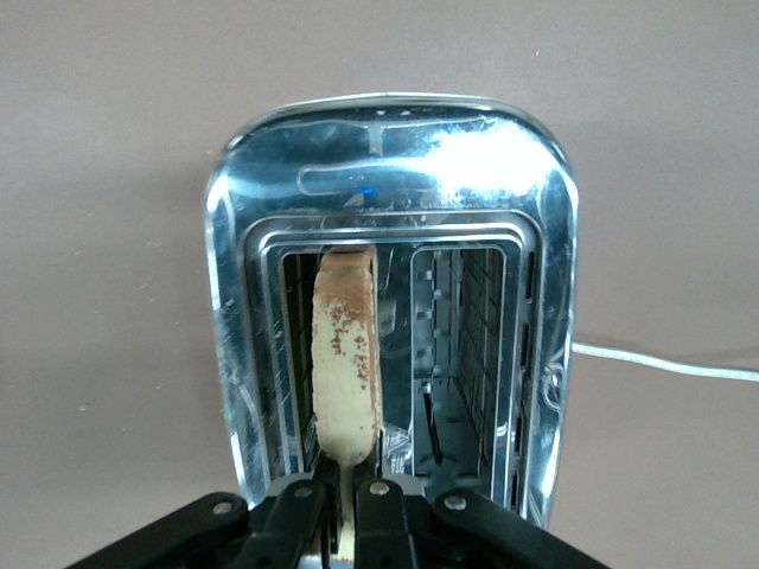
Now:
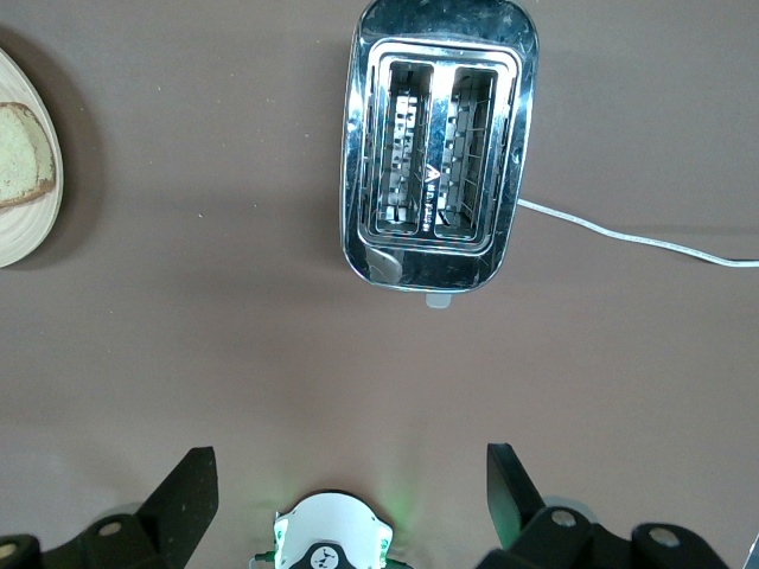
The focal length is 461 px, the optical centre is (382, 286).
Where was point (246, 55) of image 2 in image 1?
[109, 182]
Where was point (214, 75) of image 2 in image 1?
[67, 215]
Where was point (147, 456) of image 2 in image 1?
out of view
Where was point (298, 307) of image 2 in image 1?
hidden
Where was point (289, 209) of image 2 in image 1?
[210, 384]
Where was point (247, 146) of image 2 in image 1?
[134, 307]
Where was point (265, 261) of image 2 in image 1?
[188, 453]
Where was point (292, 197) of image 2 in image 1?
[211, 368]
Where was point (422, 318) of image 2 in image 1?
hidden
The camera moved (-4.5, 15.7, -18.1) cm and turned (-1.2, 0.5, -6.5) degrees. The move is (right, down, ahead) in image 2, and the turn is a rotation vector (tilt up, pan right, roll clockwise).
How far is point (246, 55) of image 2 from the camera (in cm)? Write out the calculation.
In image 1: (109, 182)
Lens distortion: small
Without the rotation = (109, 182) rotated by (1.2, -0.5, 6.5) degrees = (116, 140)
Parallax in x = 116 - 246 = -130 px
Pixels from centre = 116 - 382 = -266 px
Depth = (focal length * move right - pixels from centre * move ahead) / parallax = (461 * (-4.5) - (-266) * (-18.1)) / (-130) = (-2074.5 - 4814.6) / (-130) = -6889.1 / (-130) = 53.0 cm
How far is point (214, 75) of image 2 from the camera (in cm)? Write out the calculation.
In image 1: (67, 215)
Lens distortion: small
Without the rotation = (67, 215) rotated by (1.2, -0.5, 6.5) degrees = (70, 169)
Parallax in x = 70 - 214 = -144 px
Pixels from centre = 70 - 382 = -312 px
Depth = (focal length * move right - pixels from centre * move ahead) / parallax = (461 * (-4.5) - (-312) * (-18.1)) / (-144) = (-2074.5 - 5647.2) / (-144) = -7721.7 / (-144) = 53.6 cm
